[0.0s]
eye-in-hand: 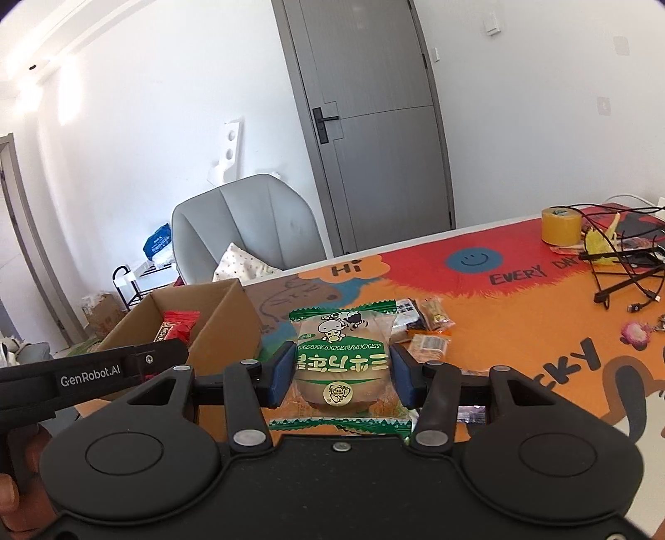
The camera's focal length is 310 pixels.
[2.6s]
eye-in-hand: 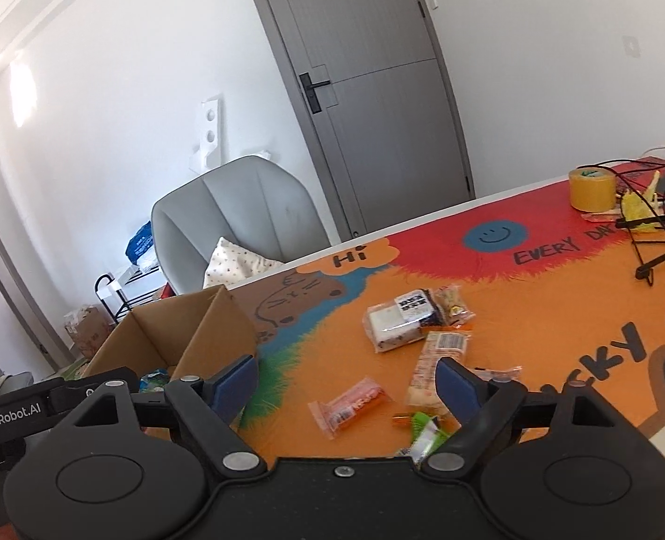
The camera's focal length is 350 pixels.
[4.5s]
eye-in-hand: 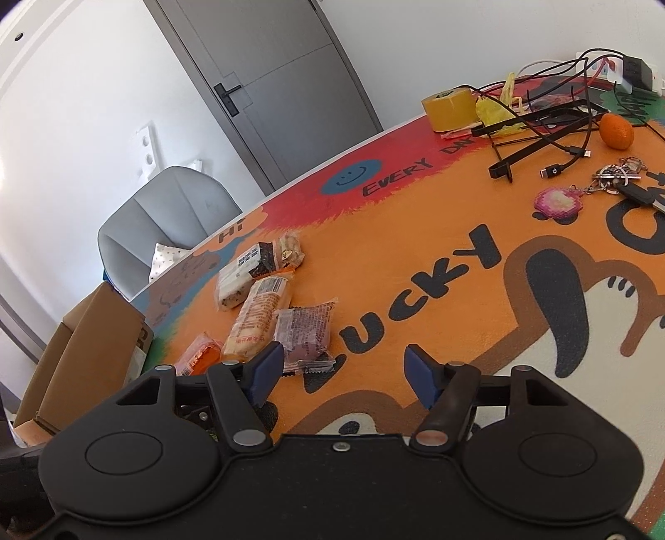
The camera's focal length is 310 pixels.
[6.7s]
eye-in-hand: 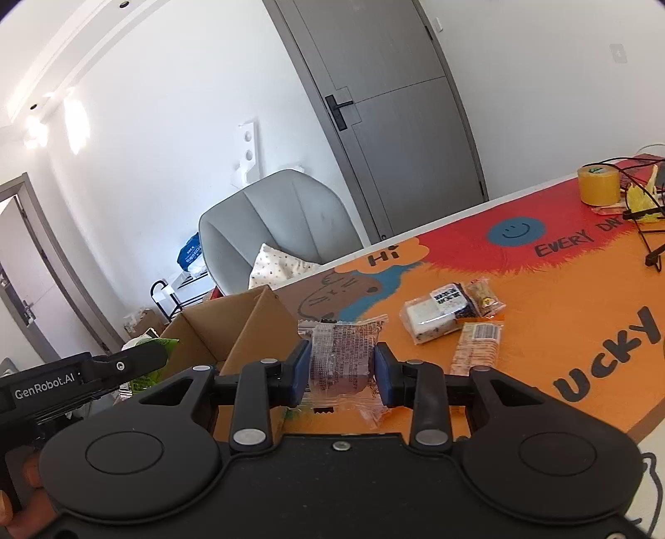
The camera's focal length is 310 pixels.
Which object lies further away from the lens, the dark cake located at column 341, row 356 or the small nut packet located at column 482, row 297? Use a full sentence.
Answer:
Of the dark cake located at column 341, row 356 and the small nut packet located at column 482, row 297, the one with the larger depth is the small nut packet.
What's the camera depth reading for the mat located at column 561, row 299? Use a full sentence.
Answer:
The estimated depth of the mat located at column 561, row 299 from the camera is 10.5 inches.
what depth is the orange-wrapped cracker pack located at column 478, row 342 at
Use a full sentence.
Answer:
The picture puts the orange-wrapped cracker pack located at column 478, row 342 at a depth of 9.7 inches.
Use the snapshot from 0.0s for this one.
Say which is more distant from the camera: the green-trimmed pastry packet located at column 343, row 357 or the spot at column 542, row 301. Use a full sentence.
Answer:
Comparing the spot at column 542, row 301 and the green-trimmed pastry packet located at column 343, row 357, the more distant object is the spot at column 542, row 301.
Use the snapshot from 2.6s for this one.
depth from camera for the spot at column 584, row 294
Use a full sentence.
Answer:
The range from the camera to the spot at column 584, row 294 is 11.5 inches.
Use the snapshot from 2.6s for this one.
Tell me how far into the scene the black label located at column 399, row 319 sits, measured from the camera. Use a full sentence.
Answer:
The black label located at column 399, row 319 is at a depth of 13.1 inches.
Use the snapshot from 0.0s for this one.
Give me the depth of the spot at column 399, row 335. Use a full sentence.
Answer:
The distance between the lens and the spot at column 399, row 335 is 13.0 inches.
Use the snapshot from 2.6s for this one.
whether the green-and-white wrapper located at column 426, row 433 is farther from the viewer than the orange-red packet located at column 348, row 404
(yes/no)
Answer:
no
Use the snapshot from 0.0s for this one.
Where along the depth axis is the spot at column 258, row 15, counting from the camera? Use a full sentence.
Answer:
The range from the camera to the spot at column 258, row 15 is 53.9 inches.
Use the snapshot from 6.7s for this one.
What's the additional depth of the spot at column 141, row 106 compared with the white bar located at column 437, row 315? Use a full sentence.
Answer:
Seen from the camera, the spot at column 141, row 106 lies further off than the white bar located at column 437, row 315 by about 49.8 inches.
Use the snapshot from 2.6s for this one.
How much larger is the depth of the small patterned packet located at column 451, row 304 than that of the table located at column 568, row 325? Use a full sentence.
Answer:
Measured from the camera, the small patterned packet located at column 451, row 304 sits behind the table located at column 568, row 325 by 2.4 inches.
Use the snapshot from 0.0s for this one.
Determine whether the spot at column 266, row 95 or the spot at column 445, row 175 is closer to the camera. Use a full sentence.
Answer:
Out of the spot at column 266, row 95 and the spot at column 445, row 175, closest to the camera is the spot at column 266, row 95.
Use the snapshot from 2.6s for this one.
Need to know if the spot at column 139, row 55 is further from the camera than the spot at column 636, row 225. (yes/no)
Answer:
yes
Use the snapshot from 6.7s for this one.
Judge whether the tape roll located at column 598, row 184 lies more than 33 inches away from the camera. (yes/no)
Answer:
no
